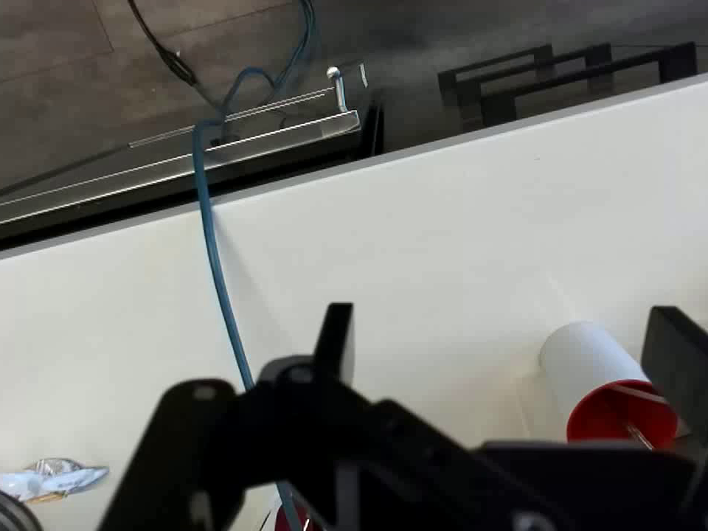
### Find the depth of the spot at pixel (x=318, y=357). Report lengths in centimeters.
The depth is 12.5 cm.

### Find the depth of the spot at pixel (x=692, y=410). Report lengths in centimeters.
The depth is 12.7 cm.

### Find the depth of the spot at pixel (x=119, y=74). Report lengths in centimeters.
The depth is 130.7 cm.

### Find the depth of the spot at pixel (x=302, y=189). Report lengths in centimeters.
The depth is 47.4 cm.

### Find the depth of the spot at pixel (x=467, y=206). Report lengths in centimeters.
The depth is 47.0 cm.

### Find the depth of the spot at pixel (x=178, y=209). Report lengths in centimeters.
The depth is 50.6 cm.

